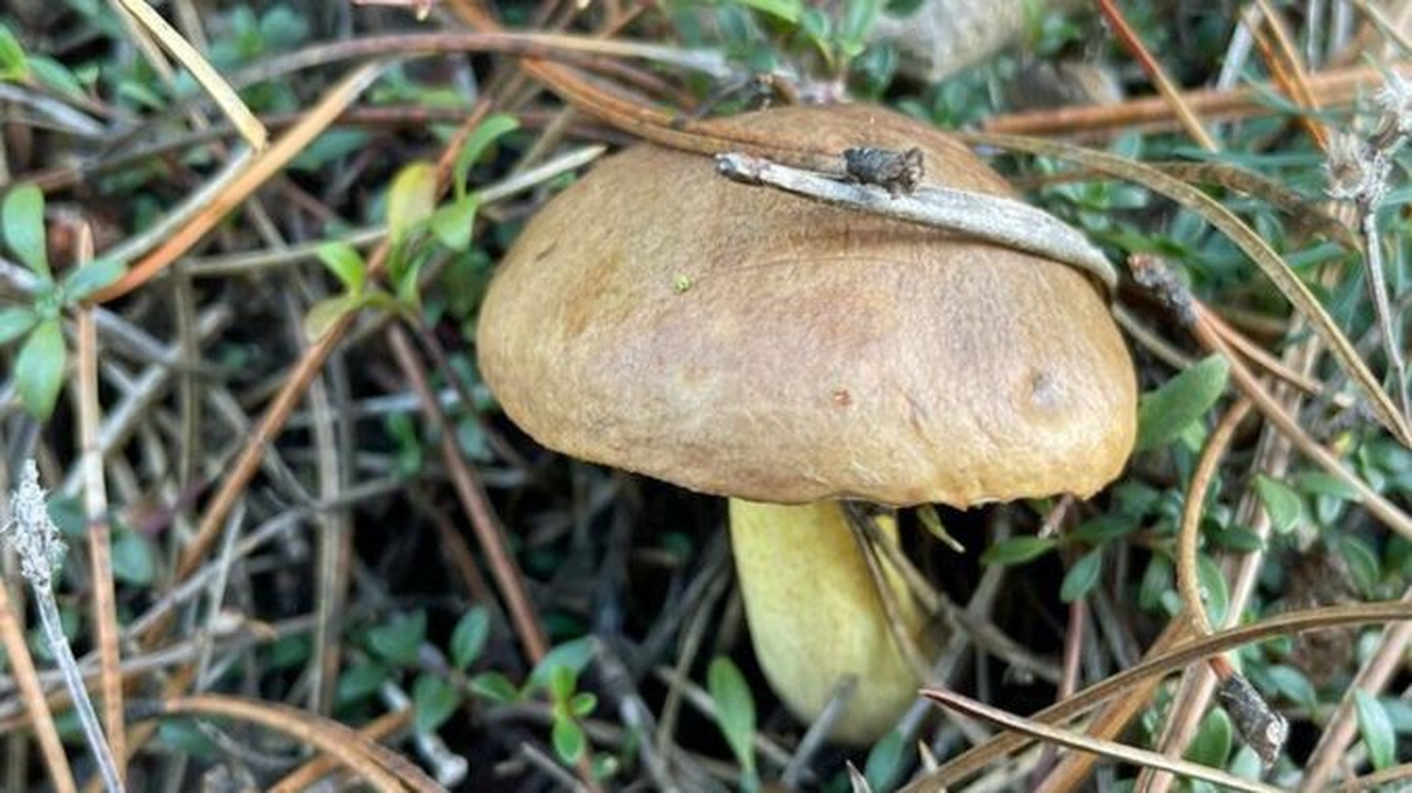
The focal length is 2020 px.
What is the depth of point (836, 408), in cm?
19.2
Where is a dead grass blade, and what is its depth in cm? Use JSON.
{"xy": [98, 544], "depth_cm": 23.1}
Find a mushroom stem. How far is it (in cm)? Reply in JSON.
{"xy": [823, 615], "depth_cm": 23.8}
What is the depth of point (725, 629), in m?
0.257
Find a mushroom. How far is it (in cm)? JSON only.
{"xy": [809, 375], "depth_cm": 19.3}
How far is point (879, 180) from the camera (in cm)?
19.8
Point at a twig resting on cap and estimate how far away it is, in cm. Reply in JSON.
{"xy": [934, 213], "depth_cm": 20.3}
